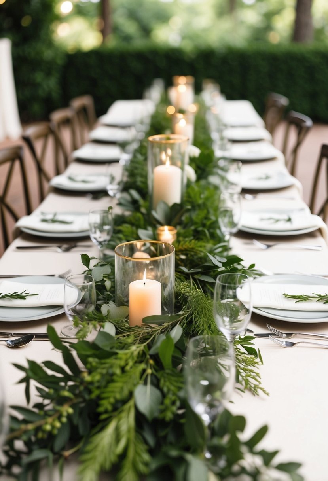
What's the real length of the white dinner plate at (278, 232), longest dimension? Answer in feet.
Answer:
0.7
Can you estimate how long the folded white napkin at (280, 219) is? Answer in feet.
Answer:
0.8
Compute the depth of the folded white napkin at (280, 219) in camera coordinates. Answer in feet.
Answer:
7.9
